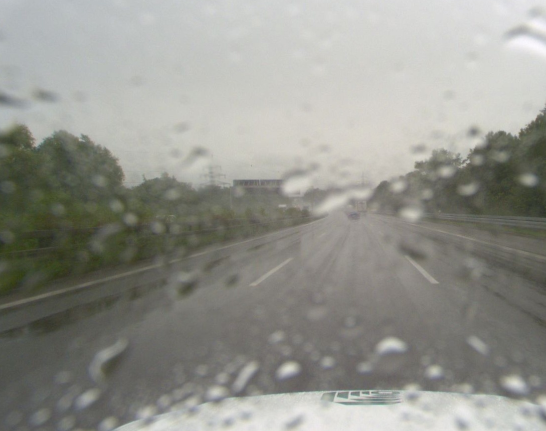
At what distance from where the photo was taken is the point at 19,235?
1208 cm

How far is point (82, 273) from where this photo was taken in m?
13.6

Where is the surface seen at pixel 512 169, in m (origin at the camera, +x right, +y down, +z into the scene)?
(26.84, -5.08, 49.88)

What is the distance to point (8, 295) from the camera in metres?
10.6

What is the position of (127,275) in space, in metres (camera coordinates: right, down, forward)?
(-3.48, 1.47, 13.02)

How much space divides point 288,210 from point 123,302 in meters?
42.3

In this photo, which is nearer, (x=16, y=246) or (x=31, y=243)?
(x=16, y=246)

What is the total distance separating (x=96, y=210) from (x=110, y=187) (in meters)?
66.0

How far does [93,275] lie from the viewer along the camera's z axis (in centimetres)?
1338

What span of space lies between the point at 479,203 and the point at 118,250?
5611 cm

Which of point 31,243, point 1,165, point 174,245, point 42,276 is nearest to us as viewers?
point 42,276

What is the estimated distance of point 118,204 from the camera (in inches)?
812

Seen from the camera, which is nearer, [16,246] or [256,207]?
[16,246]

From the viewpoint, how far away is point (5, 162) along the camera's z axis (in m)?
53.5

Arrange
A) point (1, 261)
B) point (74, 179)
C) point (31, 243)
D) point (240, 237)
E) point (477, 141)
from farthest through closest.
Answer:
point (477, 141)
point (74, 179)
point (240, 237)
point (31, 243)
point (1, 261)

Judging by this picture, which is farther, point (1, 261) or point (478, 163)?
point (478, 163)

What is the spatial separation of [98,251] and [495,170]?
2580 inches

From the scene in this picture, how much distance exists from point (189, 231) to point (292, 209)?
116 feet

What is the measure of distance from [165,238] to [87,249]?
4670mm

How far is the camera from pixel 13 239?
11.9 metres

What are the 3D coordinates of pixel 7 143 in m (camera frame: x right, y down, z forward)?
(-26.91, -7.54, 56.13)

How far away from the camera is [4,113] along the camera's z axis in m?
60.1

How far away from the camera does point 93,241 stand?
46.3 feet
